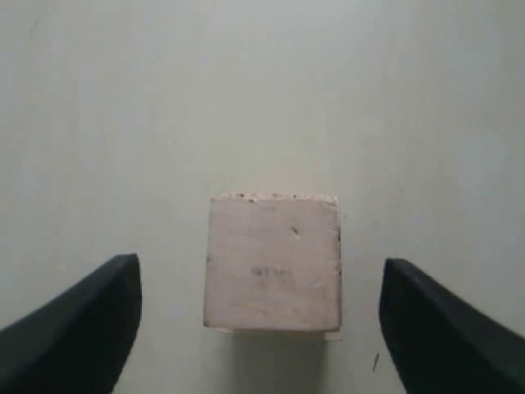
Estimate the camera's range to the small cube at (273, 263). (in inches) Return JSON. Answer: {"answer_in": 4.8}
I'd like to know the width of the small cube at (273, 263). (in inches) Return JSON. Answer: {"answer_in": 1.6}
